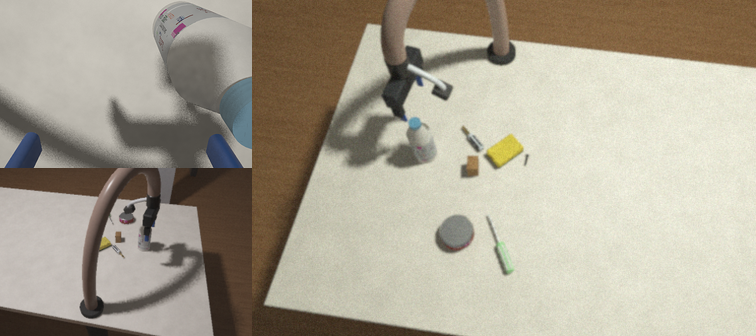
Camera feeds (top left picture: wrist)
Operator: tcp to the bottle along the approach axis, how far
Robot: 0.9 cm
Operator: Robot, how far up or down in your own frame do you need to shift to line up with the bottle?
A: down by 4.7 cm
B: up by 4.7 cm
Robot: B
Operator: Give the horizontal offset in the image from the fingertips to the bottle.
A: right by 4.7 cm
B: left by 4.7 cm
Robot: A
